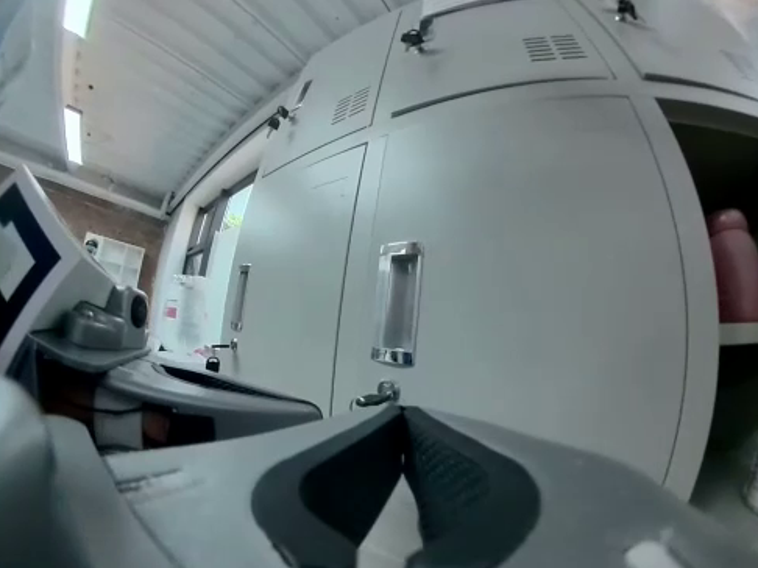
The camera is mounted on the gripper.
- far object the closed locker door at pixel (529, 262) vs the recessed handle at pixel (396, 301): The recessed handle.
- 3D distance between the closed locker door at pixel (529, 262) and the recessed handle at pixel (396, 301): 11.2 centimetres.
